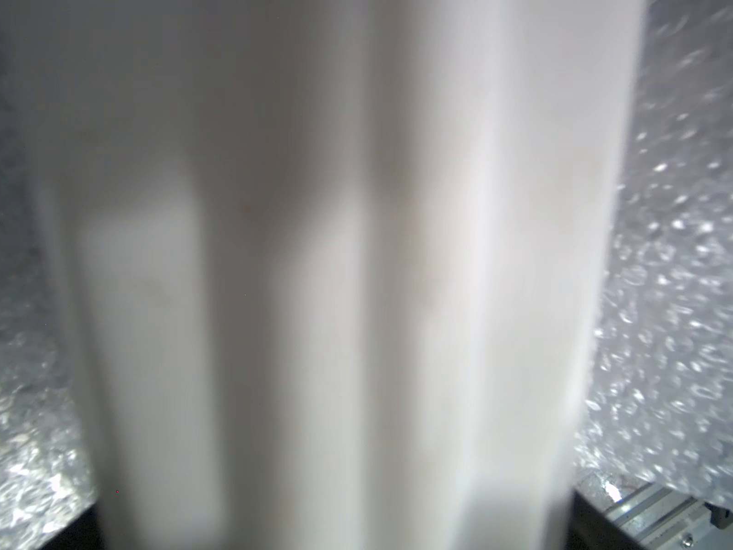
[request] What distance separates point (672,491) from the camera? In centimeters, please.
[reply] 26.5 centimeters.
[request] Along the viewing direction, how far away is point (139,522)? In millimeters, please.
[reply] 69 millimeters.
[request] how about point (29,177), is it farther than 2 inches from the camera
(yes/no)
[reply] Yes.
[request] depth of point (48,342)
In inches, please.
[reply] 4.0 inches.
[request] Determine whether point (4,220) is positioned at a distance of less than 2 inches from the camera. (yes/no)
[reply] No.
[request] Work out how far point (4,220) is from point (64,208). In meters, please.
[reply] 0.017 meters.
